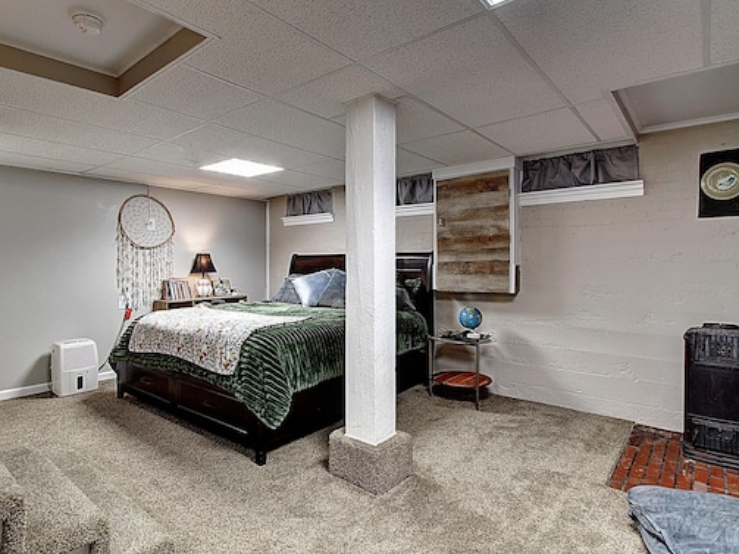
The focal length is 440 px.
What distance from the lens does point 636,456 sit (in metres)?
3.05

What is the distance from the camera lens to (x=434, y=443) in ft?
10.6

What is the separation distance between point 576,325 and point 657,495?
5.86 ft

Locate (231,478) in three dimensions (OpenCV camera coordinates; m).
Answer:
(-0.83, 1.20, 2.66)

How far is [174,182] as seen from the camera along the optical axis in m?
4.97

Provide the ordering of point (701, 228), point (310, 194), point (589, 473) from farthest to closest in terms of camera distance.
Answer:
point (310, 194) → point (701, 228) → point (589, 473)

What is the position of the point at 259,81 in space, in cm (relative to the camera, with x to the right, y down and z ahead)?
(-58, -102, 229)

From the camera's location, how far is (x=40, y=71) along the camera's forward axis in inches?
85.9

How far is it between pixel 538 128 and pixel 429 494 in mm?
2505

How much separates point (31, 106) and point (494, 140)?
3133 millimetres

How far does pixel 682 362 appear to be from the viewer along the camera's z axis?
11.3 feet

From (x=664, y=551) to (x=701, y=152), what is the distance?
2761mm

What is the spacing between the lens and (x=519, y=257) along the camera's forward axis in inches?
166

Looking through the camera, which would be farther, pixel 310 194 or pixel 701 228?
pixel 310 194

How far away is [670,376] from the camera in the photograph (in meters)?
3.51

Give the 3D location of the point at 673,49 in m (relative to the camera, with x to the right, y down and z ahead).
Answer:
(1.34, -1.01, 2.01)

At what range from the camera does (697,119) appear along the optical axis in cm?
331

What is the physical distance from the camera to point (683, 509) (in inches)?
86.6

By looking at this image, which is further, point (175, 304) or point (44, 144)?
point (175, 304)

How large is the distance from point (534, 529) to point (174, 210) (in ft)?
16.2

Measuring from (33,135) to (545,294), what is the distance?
4.33 m

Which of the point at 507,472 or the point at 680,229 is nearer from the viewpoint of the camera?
the point at 507,472

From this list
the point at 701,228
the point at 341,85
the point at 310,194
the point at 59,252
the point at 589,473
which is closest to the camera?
the point at 341,85
